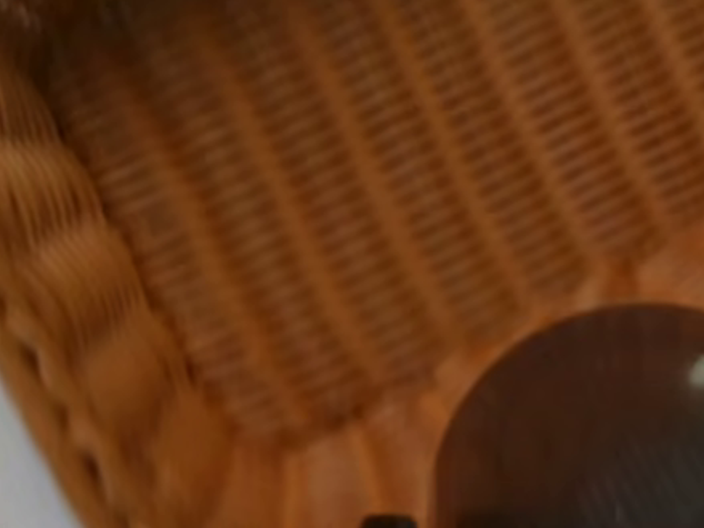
Input: What's the camera's distance to the surface at x=491, y=289? [m]
Output: 0.290
Input: Is the camera more than 0.68 m away from the surface at x=549, y=8?
Output: no
Input: Distance between the surface at x=699, y=275 and the surface at x=294, y=31 please
[m]
Output: 0.135
